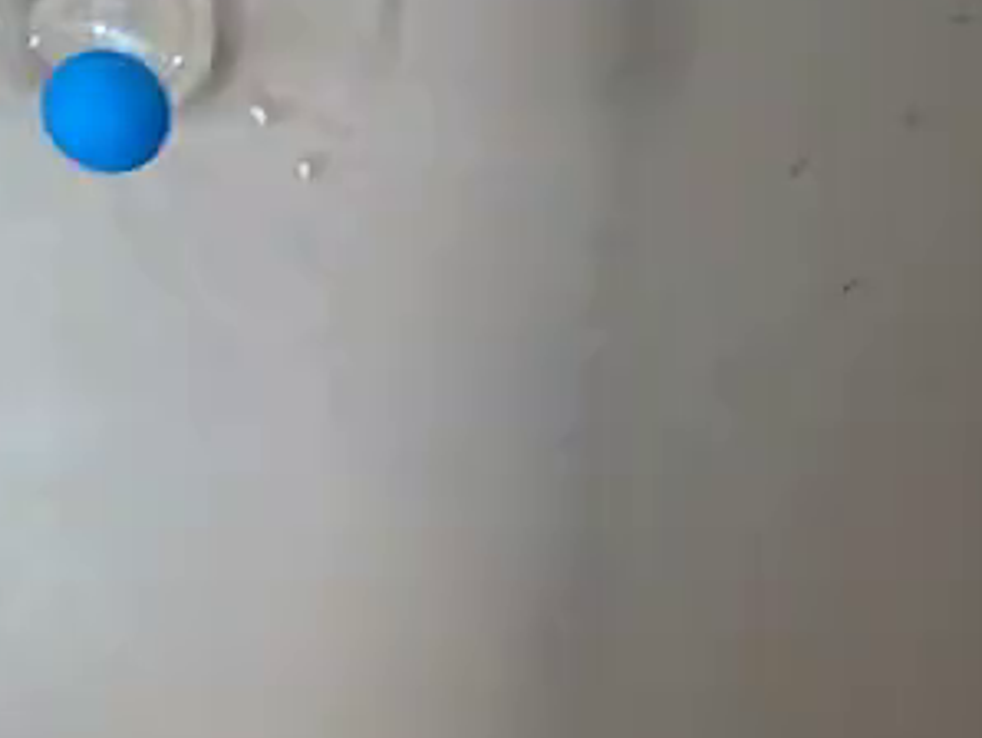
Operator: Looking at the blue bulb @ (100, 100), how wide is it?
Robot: 3.4 centimeters
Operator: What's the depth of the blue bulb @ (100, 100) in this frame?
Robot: 34.6 centimeters
